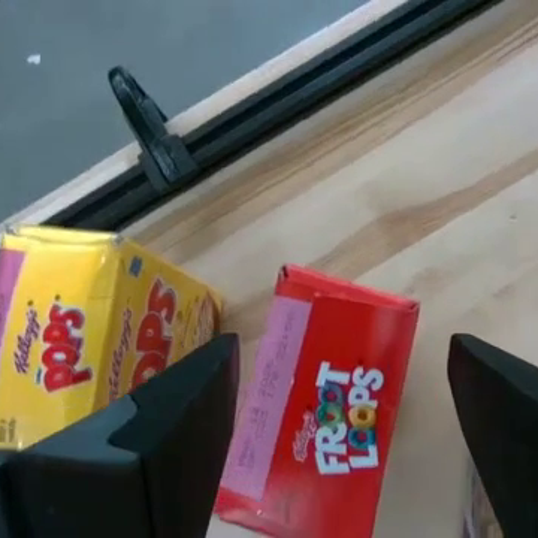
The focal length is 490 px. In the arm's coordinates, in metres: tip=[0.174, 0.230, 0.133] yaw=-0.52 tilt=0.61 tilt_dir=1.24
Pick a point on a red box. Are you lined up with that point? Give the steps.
Red box: pixel (301, 483)
Going straight down, the gripper lands at: (356, 364)
Offset right in the picture ~ -0.015 m
Offset up in the picture ~ -0.032 m
Picture right, in the arm's axes = (cos(yaw), sin(yaw)) = (cos(-0.52), sin(-0.52)) = (0.868, -0.497)
Picture up, in the arm's axes = (-sin(yaw), cos(yaw)) = (0.497, 0.868)
Move = offset right * picture right + offset up * picture up = -0.015 * (0.868, -0.497) + (-0.032) * (0.497, 0.868) = (-0.029, -0.020) m
Target = tip + move = (0.174, 0.230) + (-0.029, -0.020) = (0.145, 0.210) m
Length of the move = sqrt((-0.029)**2 + (-0.020)**2) = 0.035 m
Lined up (within 0.02 m)? 0.035 >= 0.02, so no
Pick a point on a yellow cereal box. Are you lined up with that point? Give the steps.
Yellow cereal box: pixel (99, 314)
Going straight down, the gripper lands at: (356, 364)
Offset right in the picture ~ -0.076 m
Offset up in the picture ~ 0.015 m
Picture right, in the arm's axes = (cos(yaw), sin(yaw)) = (cos(-0.52), sin(-0.52)) = (0.868, -0.497)
Picture up, in the arm's axes = (-sin(yaw), cos(yaw)) = (0.497, 0.868)
Move = offset right * picture right + offset up * picture up = -0.076 * (0.868, -0.497) + 0.015 * (0.497, 0.868) = (-0.059, 0.051) m
Target = tip + move = (0.174, 0.230) + (-0.059, 0.051) = (0.115, 0.281) m
Length of the move = sqrt((-0.059)**2 + 0.051**2) = 0.078 m
Lined up (within 0.02 m)? 0.078 >= 0.02, so no
